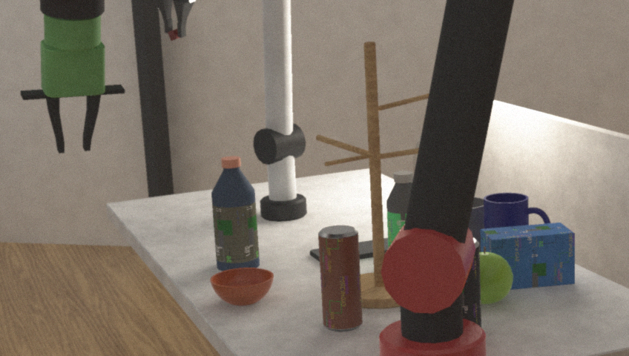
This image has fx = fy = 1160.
Prompt: From this vantage point, how far off is the can @ (340, 278) in m? A rough figure will do.
Response: Approximately 1.5 m.

Prompt: Say the depth of the bowl. I need it in m. A rough figure will do.
Response: Approximately 1.7 m.

Prompt: The bottle @ (234, 218) — depth in m? A rough figure will do.
Response: Approximately 1.8 m.

